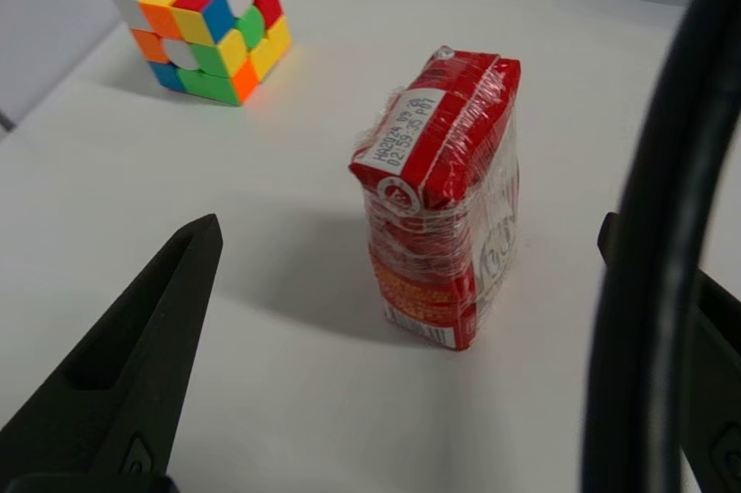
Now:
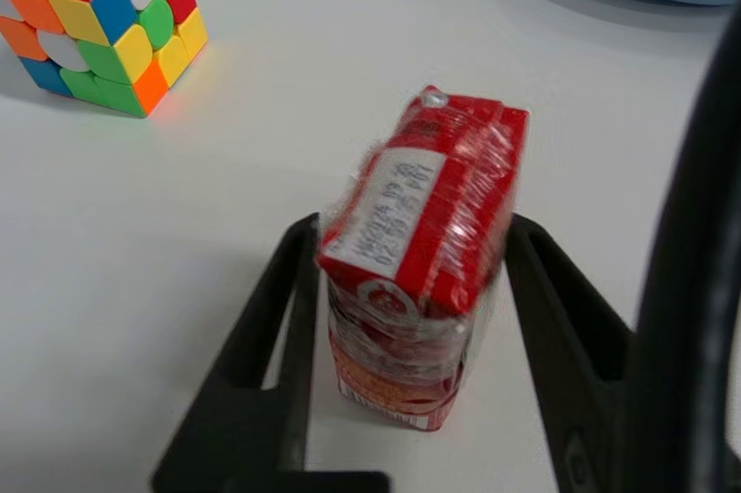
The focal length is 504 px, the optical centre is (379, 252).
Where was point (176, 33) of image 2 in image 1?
[266, 36]
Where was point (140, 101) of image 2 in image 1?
[236, 92]
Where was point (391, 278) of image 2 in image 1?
[397, 174]
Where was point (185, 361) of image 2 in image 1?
[262, 292]
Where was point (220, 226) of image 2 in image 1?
[295, 190]
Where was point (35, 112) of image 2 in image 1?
[158, 105]
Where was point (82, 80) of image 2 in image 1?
[193, 77]
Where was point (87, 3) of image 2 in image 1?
[199, 13]
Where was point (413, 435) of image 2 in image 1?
[444, 353]
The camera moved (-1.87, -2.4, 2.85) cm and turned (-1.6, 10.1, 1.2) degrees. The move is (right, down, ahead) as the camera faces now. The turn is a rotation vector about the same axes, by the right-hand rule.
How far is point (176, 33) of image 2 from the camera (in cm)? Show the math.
In image 1: (266, 36)
Lens distortion: small
Without the rotation = (266, 36) rotated by (1.6, -10.1, -1.2) degrees = (160, 9)
Shift in y = 9 - 33 = -24 px
Pixels from centre = 9 - 252 = -243 px
Depth = (focal length × move down - pixels from centre × move ahead) / shift = (504 × (-2.4) - (-243) × 2.85) / (-24) = (-1209.6 - (-692.55)) / (-24) = -517.05 / (-24) = 21.5 cm
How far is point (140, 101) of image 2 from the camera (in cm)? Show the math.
In image 1: (236, 92)
Lens distortion: small
Without the rotation = (236, 92) rotated by (1.6, -10.1, -1.2) degrees = (128, 69)
Shift in y = 69 - 101 = -32 px
Pixels from centre = 69 - 252 = -183 px
Depth = (focal length × move down - pixels from centre × move ahead) / shift = (504 × (-2.4) - (-183) × 2.85) / (-32) = (-1209.6 - (-521.55)) / (-32) = -688.05 / (-32) = 21.5 cm
